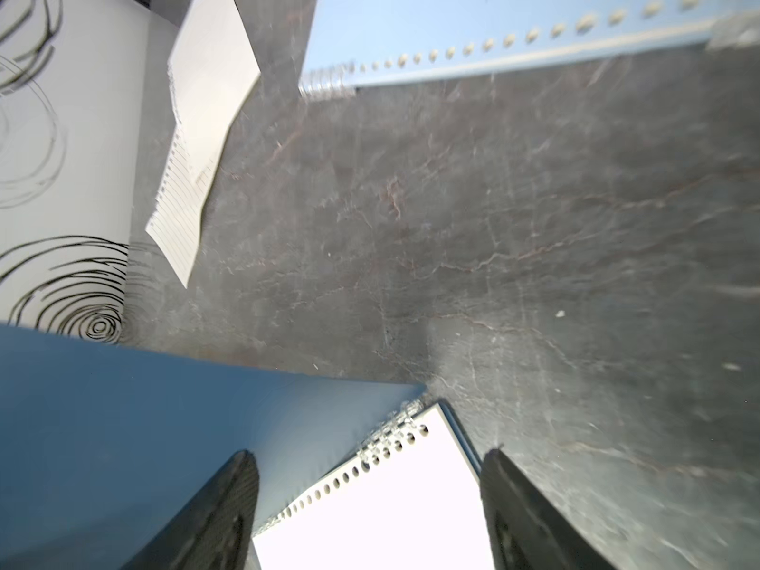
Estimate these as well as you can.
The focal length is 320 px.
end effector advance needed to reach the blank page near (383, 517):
0.04 meters
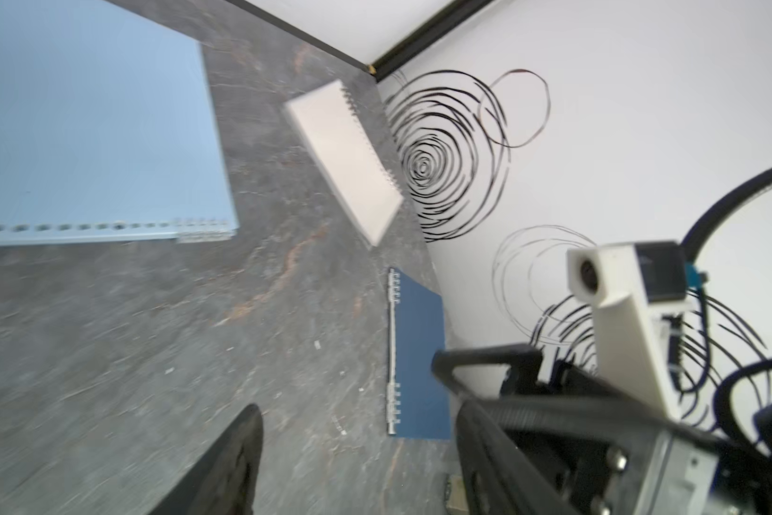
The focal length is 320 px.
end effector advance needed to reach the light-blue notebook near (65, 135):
0.16 meters
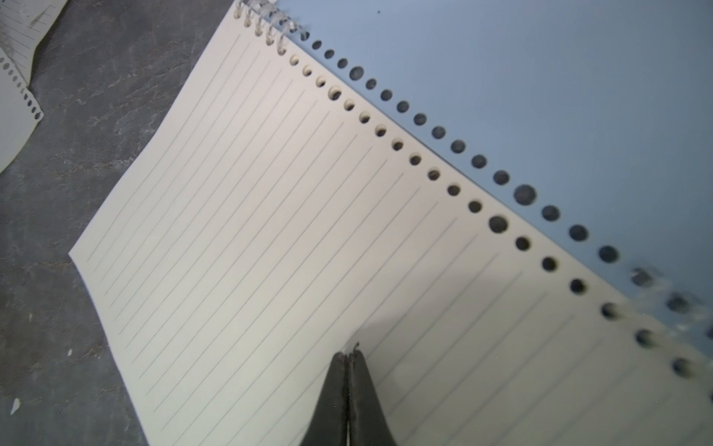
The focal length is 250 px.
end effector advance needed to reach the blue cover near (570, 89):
0.03 meters
